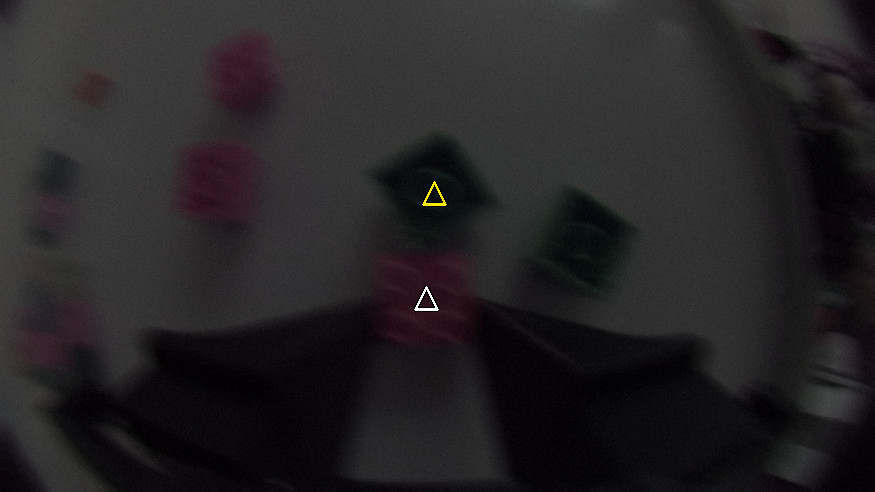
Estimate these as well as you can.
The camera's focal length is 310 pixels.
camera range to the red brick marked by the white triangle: 4 inches
